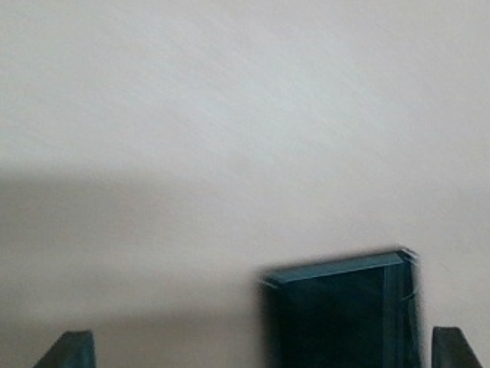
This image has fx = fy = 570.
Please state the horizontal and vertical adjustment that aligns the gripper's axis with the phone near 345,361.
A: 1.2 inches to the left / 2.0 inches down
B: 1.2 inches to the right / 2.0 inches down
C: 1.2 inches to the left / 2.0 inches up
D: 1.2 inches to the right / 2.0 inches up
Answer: B
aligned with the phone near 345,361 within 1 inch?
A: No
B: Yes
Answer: A
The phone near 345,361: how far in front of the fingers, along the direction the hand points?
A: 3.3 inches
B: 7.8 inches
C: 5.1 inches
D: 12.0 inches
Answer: A
